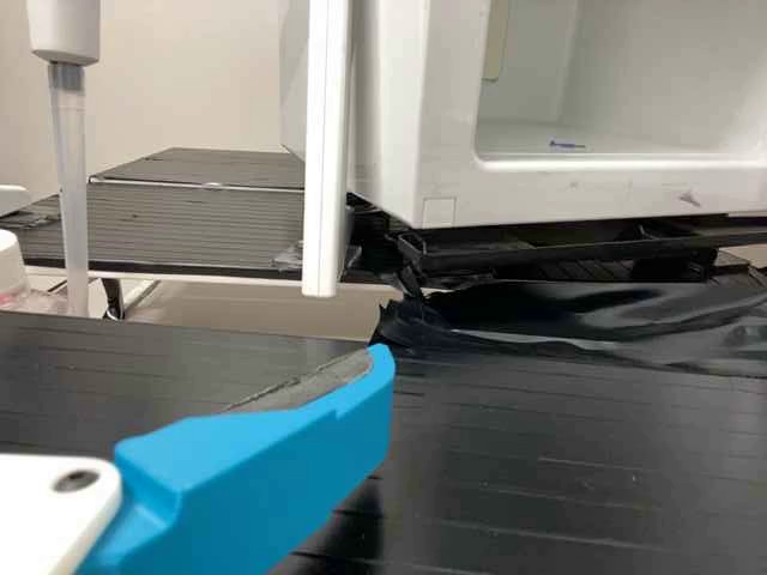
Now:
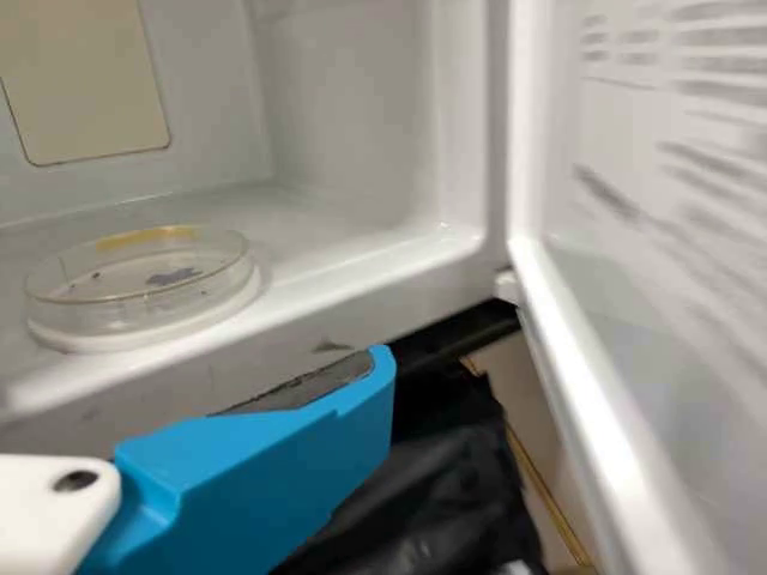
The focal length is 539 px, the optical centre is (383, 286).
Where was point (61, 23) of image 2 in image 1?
out of view
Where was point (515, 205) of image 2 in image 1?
out of view
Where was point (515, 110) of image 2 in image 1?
out of view
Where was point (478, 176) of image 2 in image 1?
out of view
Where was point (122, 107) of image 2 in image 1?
hidden
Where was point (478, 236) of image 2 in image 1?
out of view
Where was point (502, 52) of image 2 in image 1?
out of view
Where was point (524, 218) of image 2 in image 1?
out of view
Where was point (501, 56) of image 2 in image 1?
out of view
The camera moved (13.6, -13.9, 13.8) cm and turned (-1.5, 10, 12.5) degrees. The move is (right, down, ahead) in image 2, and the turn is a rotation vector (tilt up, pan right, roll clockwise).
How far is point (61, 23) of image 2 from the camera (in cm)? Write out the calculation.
In image 1: out of view, so can't triangulate
Depth by eye ≈ 36.4 cm
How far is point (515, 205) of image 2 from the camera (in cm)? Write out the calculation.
In image 1: out of view, so can't triangulate
Depth by eye ≈ 25.8 cm
